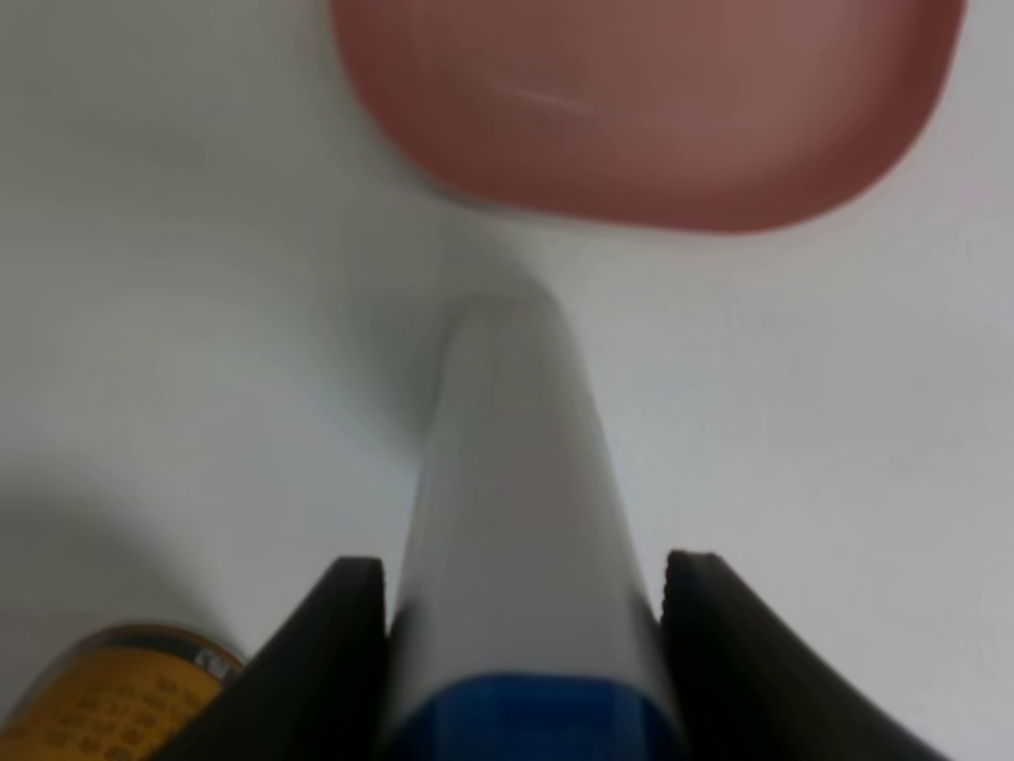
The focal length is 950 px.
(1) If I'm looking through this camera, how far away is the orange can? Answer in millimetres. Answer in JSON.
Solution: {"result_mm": 206}
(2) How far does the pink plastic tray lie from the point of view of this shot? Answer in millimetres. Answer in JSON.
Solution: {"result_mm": 220}
